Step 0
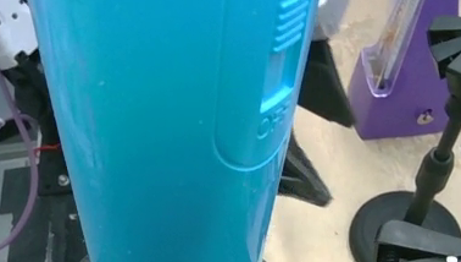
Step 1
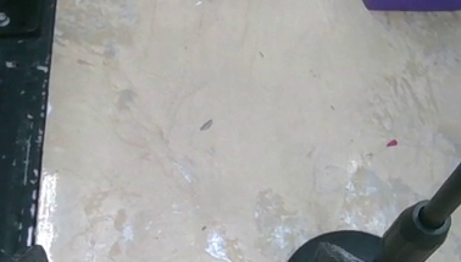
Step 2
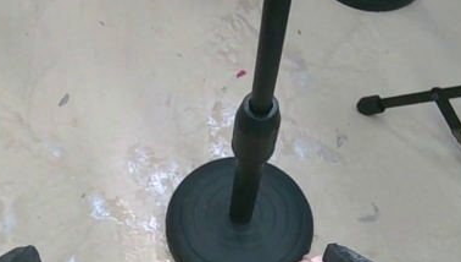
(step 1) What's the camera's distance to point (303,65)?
20.0 in

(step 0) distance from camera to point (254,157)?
2.9 in

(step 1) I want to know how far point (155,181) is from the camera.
16.9 in

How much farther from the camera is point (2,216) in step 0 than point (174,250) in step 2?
8.9 in

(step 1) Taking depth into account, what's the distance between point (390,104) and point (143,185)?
9.1 in

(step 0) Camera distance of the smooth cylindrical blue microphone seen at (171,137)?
2.7 in

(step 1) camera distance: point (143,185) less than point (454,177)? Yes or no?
no

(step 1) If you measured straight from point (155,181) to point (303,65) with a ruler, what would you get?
7.1 in

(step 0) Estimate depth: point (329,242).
22.1 in

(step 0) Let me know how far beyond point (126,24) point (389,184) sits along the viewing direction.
21.3 in

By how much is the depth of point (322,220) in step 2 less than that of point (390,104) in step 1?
3.1 in

